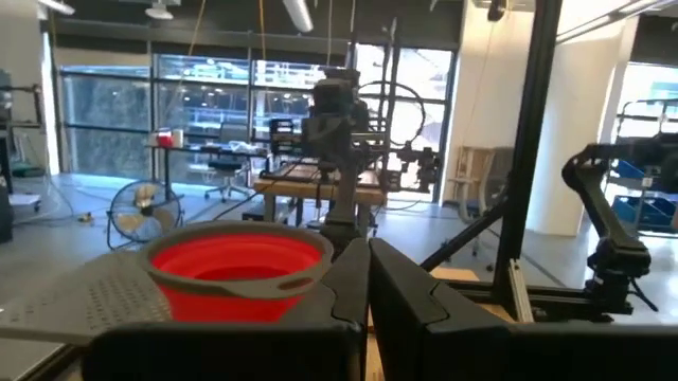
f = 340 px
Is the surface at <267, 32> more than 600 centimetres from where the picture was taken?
No.
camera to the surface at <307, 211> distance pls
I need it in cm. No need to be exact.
307 centimetres.
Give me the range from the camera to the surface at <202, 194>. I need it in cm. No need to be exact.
410 centimetres.
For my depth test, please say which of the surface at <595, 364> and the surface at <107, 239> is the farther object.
The surface at <107, 239>.
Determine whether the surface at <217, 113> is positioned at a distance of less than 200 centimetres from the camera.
No.
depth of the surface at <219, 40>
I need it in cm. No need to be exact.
424 centimetres.
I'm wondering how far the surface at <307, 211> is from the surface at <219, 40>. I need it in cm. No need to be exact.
266 centimetres.
